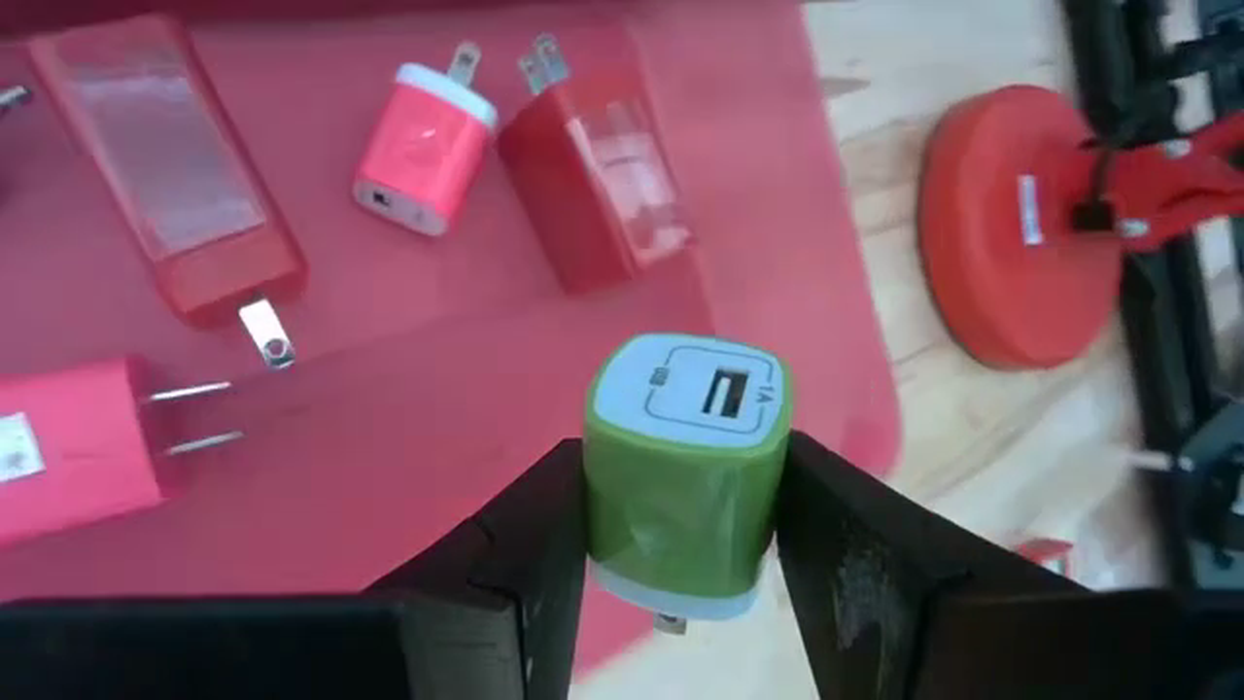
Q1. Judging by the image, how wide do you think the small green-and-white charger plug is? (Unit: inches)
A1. 1.1 inches

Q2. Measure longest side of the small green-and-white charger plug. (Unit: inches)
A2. 1.7 inches

